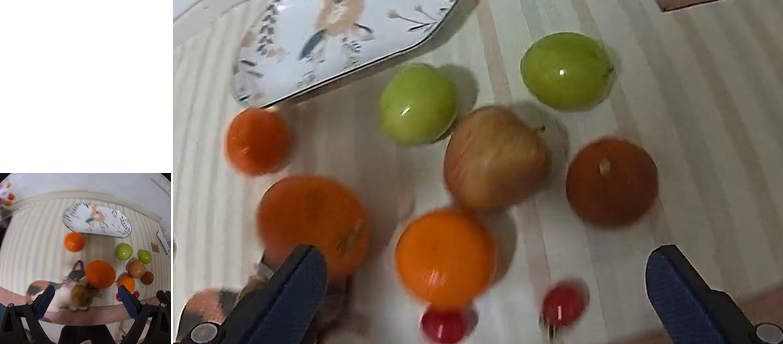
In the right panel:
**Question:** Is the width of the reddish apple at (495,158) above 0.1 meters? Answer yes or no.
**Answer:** No

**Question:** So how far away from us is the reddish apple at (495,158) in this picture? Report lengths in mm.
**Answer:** ~227 millimeters

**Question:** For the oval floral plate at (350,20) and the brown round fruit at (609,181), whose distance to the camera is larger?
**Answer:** The oval floral plate

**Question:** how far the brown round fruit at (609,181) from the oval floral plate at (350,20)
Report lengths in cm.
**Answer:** ~29.9 centimeters

